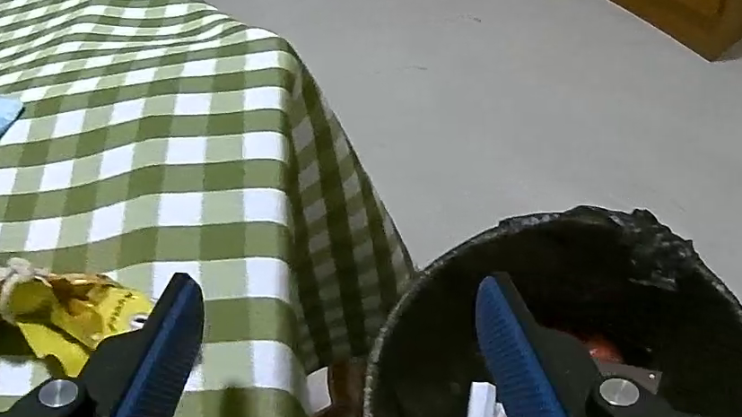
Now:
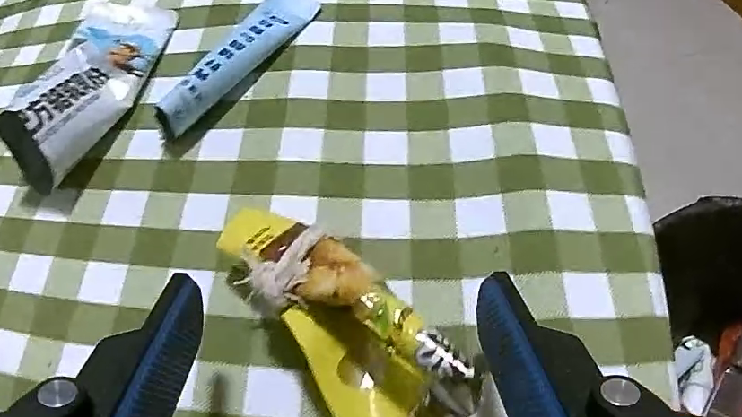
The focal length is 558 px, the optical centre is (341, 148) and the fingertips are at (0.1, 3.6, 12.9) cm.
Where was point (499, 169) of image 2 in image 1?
[121, 244]
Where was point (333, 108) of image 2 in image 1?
[13, 202]
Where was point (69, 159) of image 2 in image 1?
out of view
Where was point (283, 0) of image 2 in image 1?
out of view
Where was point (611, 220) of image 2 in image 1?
[222, 286]
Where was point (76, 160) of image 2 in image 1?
out of view
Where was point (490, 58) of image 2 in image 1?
[146, 132]
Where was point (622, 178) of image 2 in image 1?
[248, 238]
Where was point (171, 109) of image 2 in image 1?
out of view
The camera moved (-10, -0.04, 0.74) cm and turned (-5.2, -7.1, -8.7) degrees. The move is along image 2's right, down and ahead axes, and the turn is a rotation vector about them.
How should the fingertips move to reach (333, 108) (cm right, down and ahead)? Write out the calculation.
Match in image 1: (13, 202)
Lens distortion: too large to triangulate
Depth by eye ≈ 19.3 cm
Right of the camera = (x - centre x) × depth / focal length = (333 - 341) × 19.3 / 558 = -0.3 cm
Down from the camera = (y - centre y) × depth / focal length = (108 - 148) × 19.3 / 558 = -1.4 cm
From the fingertips = (right, down, depth) - fingertips = (-0.3, -1.4, 19.3) - (0.1, 3.6, 12.9) = (-0.4, -5.0, 6.4) cm
Is that point where the fingertips would close? no
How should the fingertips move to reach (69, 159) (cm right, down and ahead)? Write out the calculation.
Match in image 1: out of view, so can't triangulate
Depth by eye ≈ 16.9 cm
Right of the camera ≈ -9.0 cm
Down from the camera ≈ 0.4 cm
From the fingertips = (right, down, depth) - fingertips = (-9.0, 0.4, 16.9) - (0.1, 3.6, 12.9) = (-9.1, -3.2, 4.0) cm
Is that point where the fingertips would close? no
